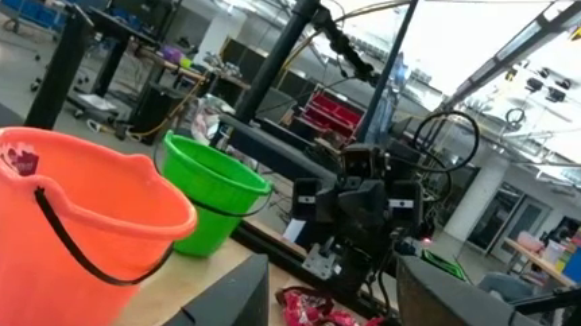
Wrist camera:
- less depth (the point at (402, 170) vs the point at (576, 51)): point at (402, 170)
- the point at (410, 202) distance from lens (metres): 0.57
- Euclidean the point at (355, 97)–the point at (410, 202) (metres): 3.94
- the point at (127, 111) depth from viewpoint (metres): 4.75
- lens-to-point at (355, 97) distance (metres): 4.41
